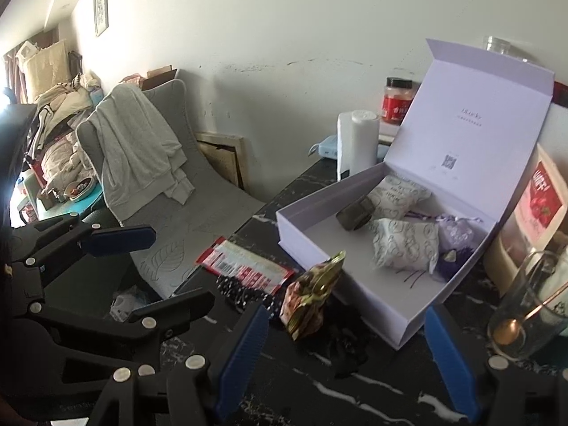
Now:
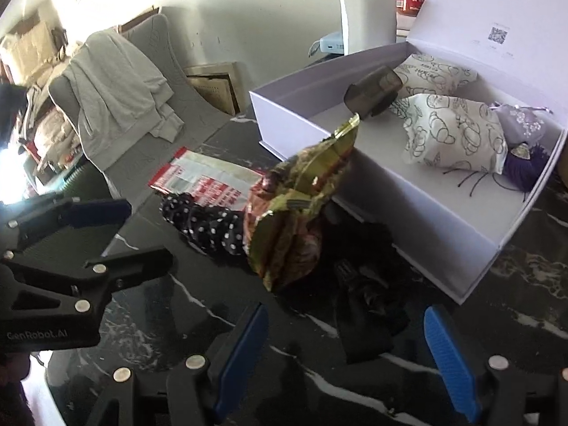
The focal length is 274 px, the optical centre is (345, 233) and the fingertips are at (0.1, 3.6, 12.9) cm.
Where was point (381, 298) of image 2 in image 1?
[353, 345]
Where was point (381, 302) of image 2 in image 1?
[353, 347]
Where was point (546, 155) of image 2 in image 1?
[472, 254]
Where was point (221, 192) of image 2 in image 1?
[258, 278]
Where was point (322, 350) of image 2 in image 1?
[322, 371]
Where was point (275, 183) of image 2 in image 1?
[302, 286]
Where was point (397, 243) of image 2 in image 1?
[363, 316]
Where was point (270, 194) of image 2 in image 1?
[300, 292]
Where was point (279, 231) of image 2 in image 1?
[306, 312]
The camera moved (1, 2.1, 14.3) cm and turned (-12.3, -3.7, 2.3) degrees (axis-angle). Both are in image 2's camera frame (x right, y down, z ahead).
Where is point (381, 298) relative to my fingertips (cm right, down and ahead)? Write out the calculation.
Same point in image 1: (353, 345)
Lens distortion: too large to triangulate
Depth ≈ 14.3 cm
Right of the camera = (x − centre x) × depth / focal length = (381 − 345) × 14.3 / 274 = 1.9 cm
Down from the camera = (y − centre y) × depth / focal length = (298 − 233) × 14.3 / 274 = 3.4 cm
Offset = (right, down, depth) − fingertips = (1.9, 3.4, 14.3) − (0.1, 3.6, 12.9) = (1.8, -0.2, 1.4) cm
If I closed now, would that point be between the fingertips? maybe
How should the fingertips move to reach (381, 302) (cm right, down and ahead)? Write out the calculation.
Same point in image 1: (353, 347)
Lens distortion: too large to triangulate
Depth ≈ 14.1 cm
Right of the camera ≈ 1.9 cm
Down from the camera ≈ 3.7 cm
Offset = (right, down, depth) − fingertips = (1.9, 3.7, 14.1) − (0.1, 3.6, 12.9) = (1.8, 0.1, 1.2) cm
If I closed now, would that point be between the fingertips? maybe
